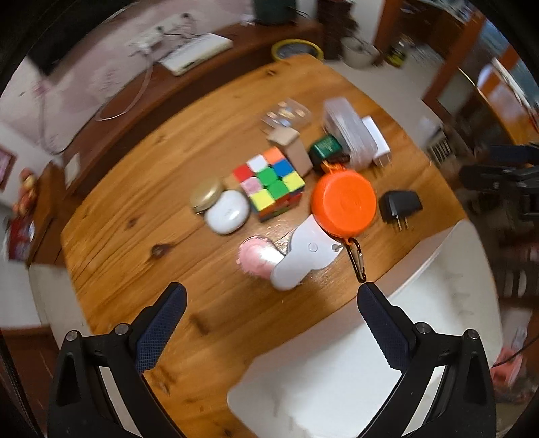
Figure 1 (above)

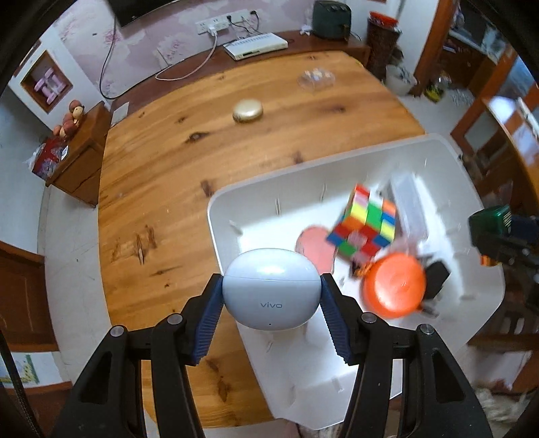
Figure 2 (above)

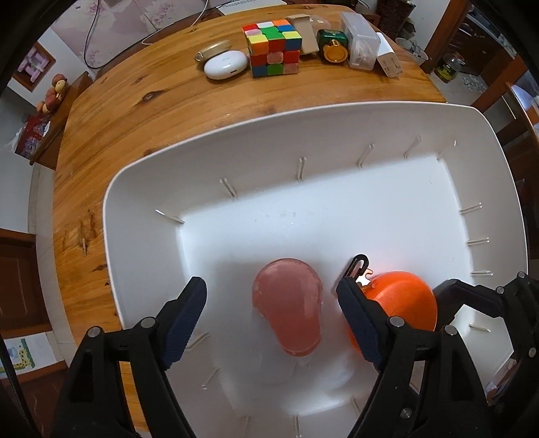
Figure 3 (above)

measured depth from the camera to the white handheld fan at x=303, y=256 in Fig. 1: 0.21 meters.
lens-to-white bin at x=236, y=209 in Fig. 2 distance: 0.21 meters.
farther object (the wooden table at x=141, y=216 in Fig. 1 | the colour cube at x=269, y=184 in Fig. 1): The wooden table.
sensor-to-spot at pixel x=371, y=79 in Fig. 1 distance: 1.05 meters.
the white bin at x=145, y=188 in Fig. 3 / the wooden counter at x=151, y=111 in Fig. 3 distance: 0.16 meters.
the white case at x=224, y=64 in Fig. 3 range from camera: 0.18 meters.
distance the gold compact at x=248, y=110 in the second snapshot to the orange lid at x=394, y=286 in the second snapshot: 0.32 meters.
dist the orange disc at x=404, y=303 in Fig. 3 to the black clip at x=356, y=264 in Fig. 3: 0.05 meters.
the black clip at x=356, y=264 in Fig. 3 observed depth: 0.16 meters.
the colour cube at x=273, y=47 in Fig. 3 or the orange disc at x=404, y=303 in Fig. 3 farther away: The colour cube.
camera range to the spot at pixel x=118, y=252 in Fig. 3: 0.09 meters.
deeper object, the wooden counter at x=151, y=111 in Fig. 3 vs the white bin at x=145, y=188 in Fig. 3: The wooden counter.
